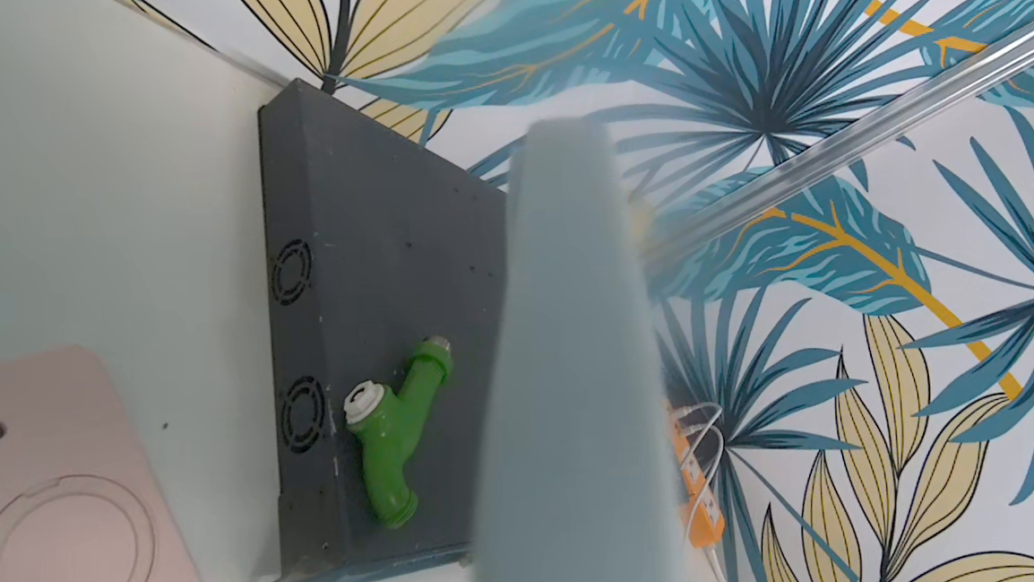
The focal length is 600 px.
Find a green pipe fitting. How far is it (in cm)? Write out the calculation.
Location: (383, 417)
Endpoints: (344, 413), (421, 433)
Span in the image = √((421 - 344)² + (433 - 413)²) = 80 px
Actual span ≈ 4.1 cm
Depth = focal length · actual span / span in the image = 600 · 4.1 / 80 = 30.8 cm
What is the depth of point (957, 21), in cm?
66.1
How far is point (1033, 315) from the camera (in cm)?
64.8
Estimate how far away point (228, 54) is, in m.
0.436
